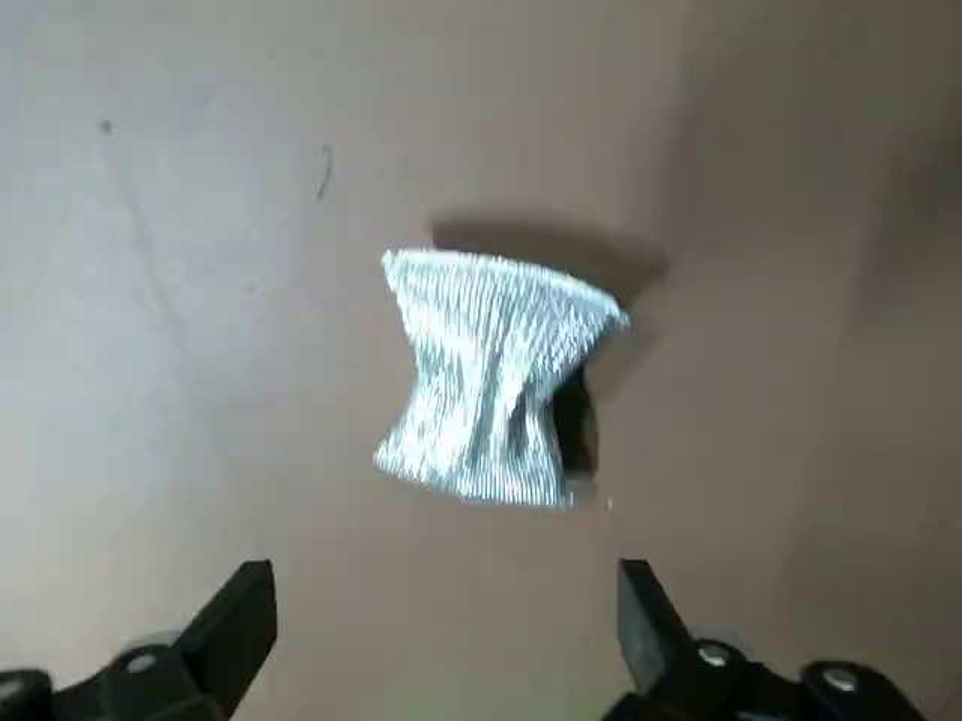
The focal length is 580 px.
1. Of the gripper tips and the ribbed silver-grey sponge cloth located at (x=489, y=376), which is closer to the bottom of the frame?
the gripper tips
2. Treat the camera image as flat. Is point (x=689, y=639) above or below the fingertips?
below
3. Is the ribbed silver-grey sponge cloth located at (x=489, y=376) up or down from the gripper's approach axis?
up
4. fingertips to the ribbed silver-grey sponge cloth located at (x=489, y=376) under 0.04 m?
no
